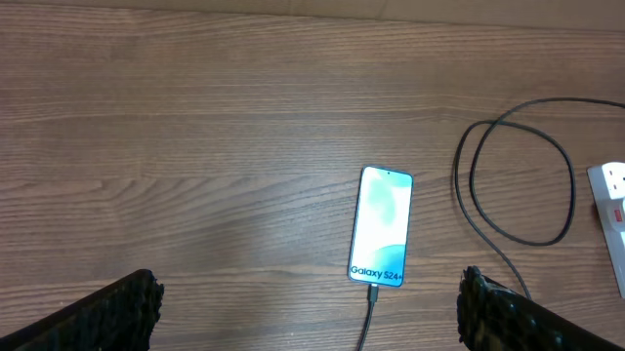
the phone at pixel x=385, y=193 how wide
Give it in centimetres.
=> 7.6 centimetres.
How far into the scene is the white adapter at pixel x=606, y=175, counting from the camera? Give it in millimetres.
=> 486 millimetres.
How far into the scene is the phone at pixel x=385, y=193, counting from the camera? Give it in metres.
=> 0.446 metres.
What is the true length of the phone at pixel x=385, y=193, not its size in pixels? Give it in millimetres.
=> 157 millimetres.
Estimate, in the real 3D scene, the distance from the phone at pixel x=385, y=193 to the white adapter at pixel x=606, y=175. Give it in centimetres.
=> 35.7 centimetres.
